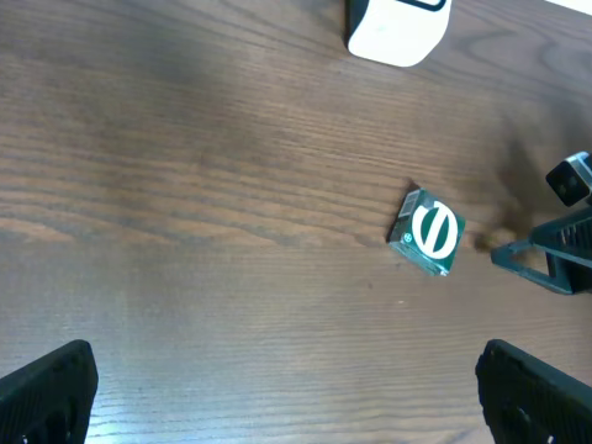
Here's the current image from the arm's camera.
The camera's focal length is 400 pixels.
Depth of pixel column 98, row 336 from the viewer?
11.5in.
Depth reading at pixel column 363, row 212?
15.5in.
For this image, determine the depth of pixel column 259, row 374.
13.0in.
Determine whether pixel column 123, row 384 is located at a distance greater than 20in from the camera. (Y/N)
N.
How far off is pixel column 95, row 188 from whoever took this picture?
12.1in.
Depth-wise, pixel column 332, row 375 or pixel column 94, row 206: which comes first?
Pixel column 94, row 206.
